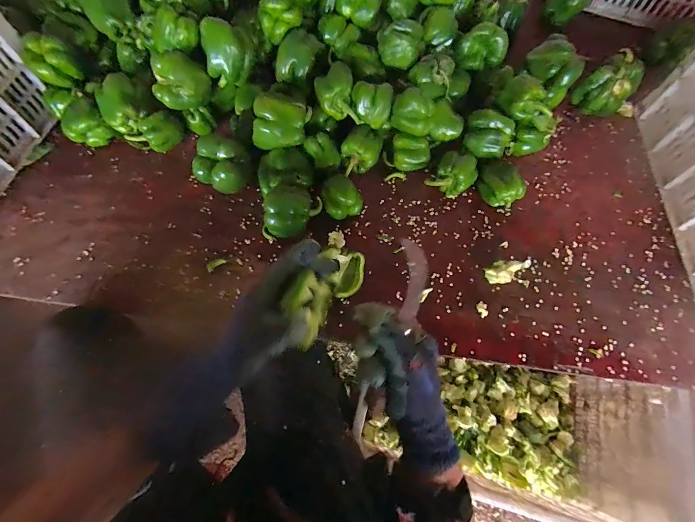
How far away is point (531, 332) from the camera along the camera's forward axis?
483mm

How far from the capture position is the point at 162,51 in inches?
21.63

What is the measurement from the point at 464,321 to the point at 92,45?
2.777 ft

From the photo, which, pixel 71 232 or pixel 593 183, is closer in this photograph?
pixel 71 232

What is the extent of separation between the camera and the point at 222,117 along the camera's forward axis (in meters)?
0.621

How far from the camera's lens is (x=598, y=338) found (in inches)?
19.00

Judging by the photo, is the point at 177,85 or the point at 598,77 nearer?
the point at 177,85

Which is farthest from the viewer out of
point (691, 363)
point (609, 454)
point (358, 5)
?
point (609, 454)

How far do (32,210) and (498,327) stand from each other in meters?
0.755

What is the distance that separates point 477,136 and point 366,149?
0.619 feet

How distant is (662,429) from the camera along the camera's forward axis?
1.809 ft

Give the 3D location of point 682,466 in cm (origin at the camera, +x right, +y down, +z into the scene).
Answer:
(52.3, 32.1, 51.5)

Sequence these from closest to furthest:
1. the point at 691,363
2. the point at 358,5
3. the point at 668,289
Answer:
the point at 691,363 < the point at 668,289 < the point at 358,5

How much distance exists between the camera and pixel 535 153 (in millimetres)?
608

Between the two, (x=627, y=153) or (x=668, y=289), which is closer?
(x=668, y=289)

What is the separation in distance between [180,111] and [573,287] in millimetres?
695

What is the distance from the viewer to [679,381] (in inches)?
18.01

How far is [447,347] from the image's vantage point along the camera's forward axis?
18.66 inches

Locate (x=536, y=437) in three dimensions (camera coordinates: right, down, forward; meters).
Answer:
(0.405, 0.378, 0.707)

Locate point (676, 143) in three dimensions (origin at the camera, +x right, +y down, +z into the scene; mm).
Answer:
(556, -198, 557)

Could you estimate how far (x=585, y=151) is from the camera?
2.031 ft

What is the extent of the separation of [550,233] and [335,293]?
0.374 metres

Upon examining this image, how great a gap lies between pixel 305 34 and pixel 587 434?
0.967 m
